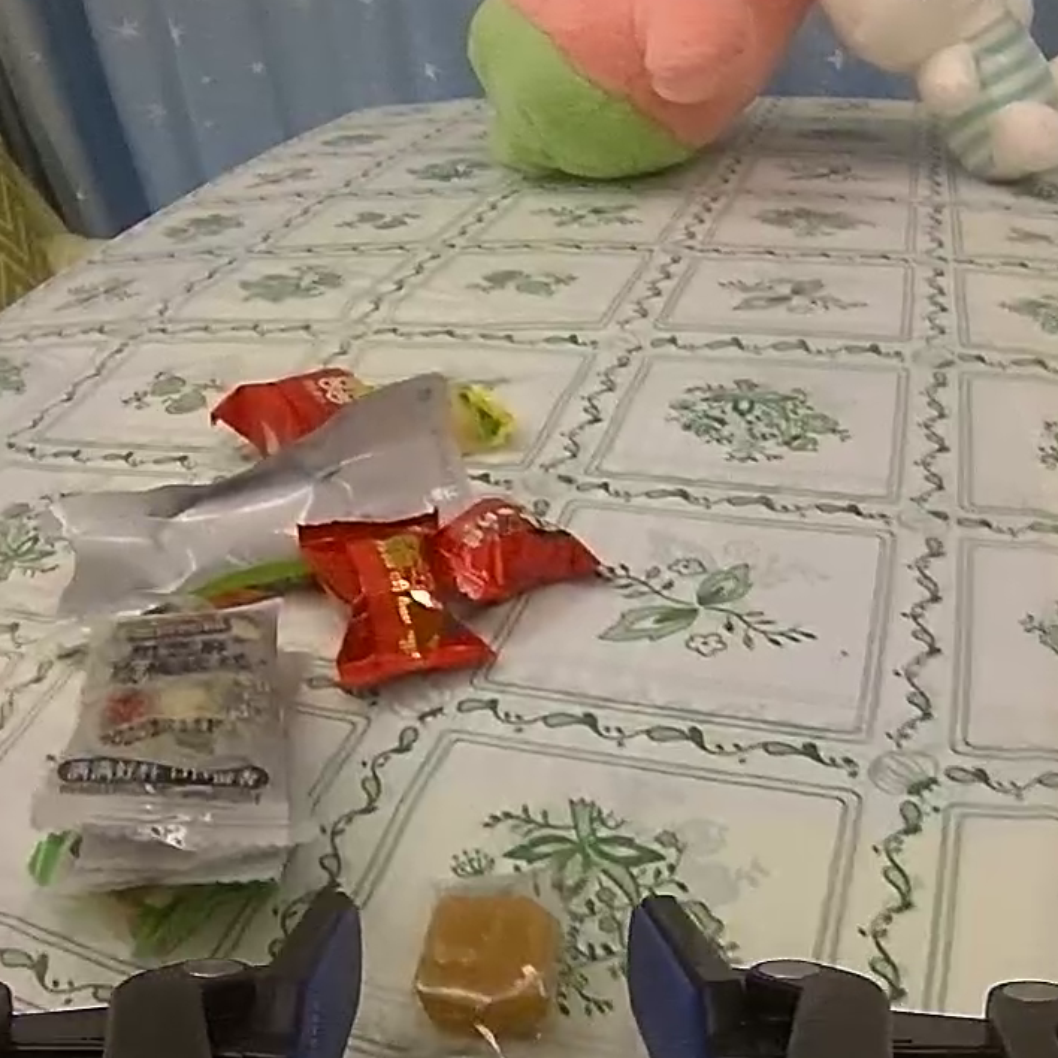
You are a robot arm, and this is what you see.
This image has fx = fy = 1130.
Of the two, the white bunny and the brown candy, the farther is the white bunny.
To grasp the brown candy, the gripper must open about 22 millimetres.
